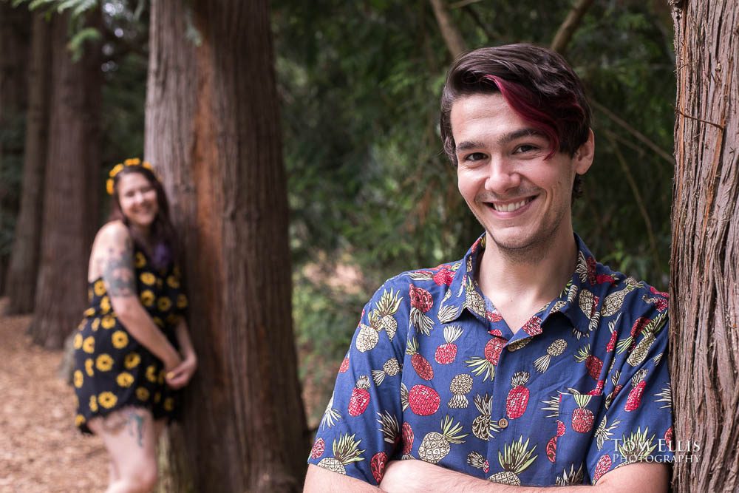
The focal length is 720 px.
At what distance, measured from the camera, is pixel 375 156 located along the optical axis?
281 inches

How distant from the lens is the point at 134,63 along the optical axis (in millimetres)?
11109

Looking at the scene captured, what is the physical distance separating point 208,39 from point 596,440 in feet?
10.6

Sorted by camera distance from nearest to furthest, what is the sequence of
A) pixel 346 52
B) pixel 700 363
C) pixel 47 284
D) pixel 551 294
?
pixel 700 363, pixel 551 294, pixel 346 52, pixel 47 284

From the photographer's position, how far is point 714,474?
1423 millimetres

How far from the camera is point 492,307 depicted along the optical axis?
183 centimetres

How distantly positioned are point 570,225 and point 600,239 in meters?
2.00

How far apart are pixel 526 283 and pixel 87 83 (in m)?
8.58

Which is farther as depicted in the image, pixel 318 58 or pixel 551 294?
pixel 318 58

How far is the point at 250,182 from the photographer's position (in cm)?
418

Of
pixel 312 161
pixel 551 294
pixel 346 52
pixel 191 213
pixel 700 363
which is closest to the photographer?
pixel 700 363

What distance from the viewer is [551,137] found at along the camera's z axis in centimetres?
173

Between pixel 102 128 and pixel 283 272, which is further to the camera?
pixel 102 128

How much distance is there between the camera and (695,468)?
57.9 inches

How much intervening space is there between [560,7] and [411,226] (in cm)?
163

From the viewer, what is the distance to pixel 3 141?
11.7 m

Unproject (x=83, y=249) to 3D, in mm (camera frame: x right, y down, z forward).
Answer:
(-3761, 39, 9477)

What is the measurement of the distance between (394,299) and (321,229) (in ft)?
18.8

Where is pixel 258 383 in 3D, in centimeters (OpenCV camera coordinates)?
(-65, 80, 421)

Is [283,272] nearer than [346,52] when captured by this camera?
Yes

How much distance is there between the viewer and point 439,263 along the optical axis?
445 cm

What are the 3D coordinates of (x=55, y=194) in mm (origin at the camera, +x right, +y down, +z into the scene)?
(-4052, -678, 9320)

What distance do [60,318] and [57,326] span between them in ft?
0.40
